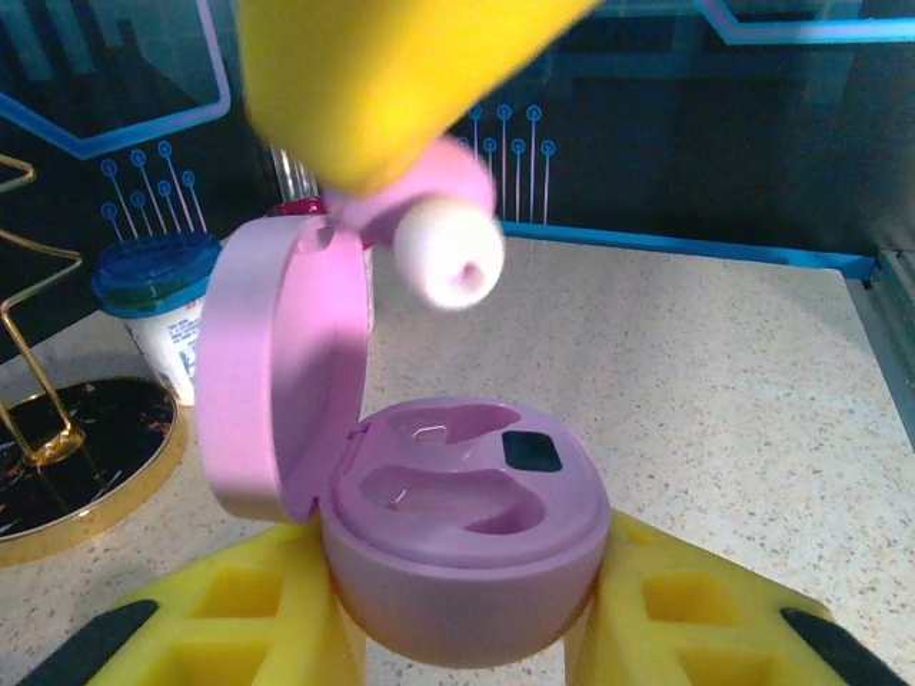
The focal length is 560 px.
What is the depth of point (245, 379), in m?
0.064
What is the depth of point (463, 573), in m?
0.065
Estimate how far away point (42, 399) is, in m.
0.400
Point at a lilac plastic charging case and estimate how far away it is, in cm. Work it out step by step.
Location: (462, 506)
Edge pixels: (207, 294), (568, 628)
Span in the image = √((568 − 207)² + (628 − 294)²) = 492 px
True span ≈ 6.3 cm
Depth = focal length × true span ÷ span in the image = 560 × 6.3 ÷ 492 = 7.2 cm
